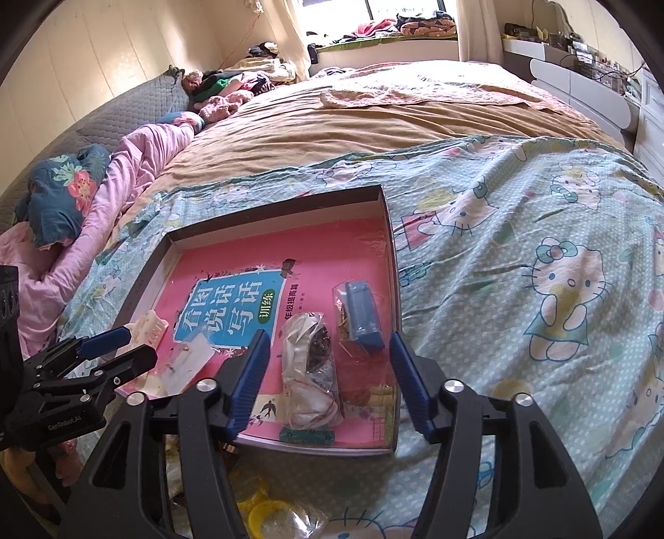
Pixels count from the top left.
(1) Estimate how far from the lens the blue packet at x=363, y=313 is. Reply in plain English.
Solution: Depth: 6.0 inches.
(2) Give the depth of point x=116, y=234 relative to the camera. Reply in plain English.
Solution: 21.9 inches from the camera.
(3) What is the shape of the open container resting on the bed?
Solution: The container is rectangular.
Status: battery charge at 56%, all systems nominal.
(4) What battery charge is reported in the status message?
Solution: 56%
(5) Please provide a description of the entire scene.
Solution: The view shows a bedroom in which a bed is covered with a pale blue patterned sheet, with a brown sheet and piled clothes and bedding further back. An open shallow box with a pink interior rests on the bed and holds several small packaged items. Black gripper parts with blue tips are visible in the foreground, and white drawers and a window are in the background.
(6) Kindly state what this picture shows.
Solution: The picture shows black gripper parts with blue tips near an open box of small packaged items on a bed in a bedroom.
